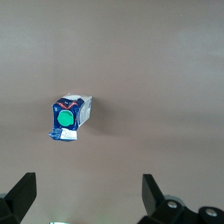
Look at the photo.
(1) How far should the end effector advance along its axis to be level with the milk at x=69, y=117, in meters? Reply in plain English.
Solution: Measured along the approach axis, the fingertips are short of the milk at x=69, y=117 by 0.216 meters.
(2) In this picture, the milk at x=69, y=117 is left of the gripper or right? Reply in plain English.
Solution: The milk at x=69, y=117 is positioned to the gripper's left.
